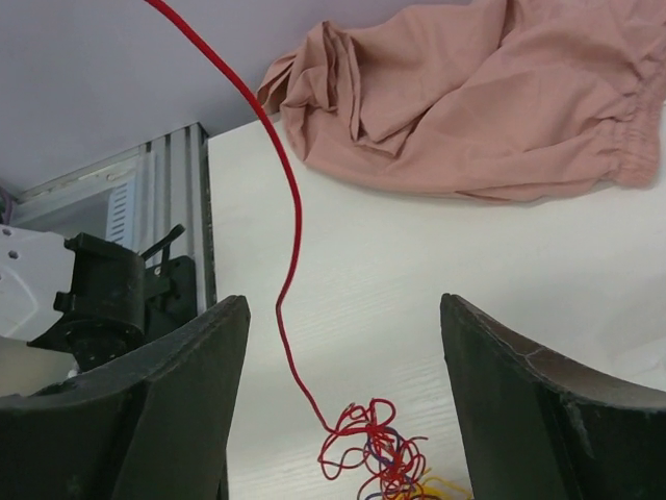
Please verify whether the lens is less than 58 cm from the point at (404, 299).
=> Yep
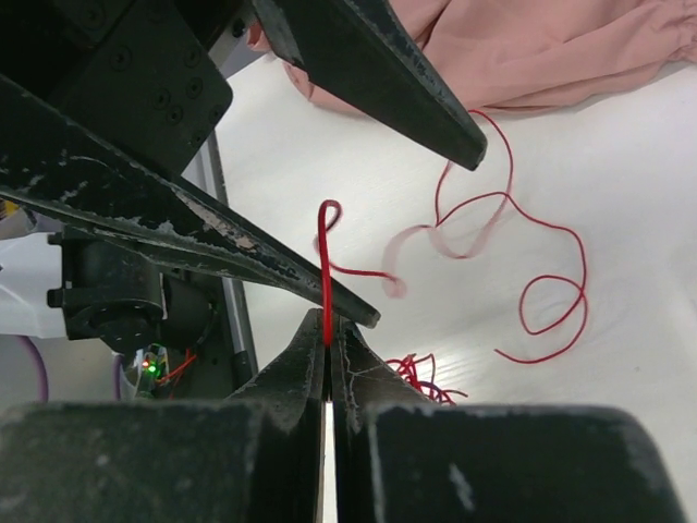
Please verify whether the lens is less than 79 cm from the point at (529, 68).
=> Yep
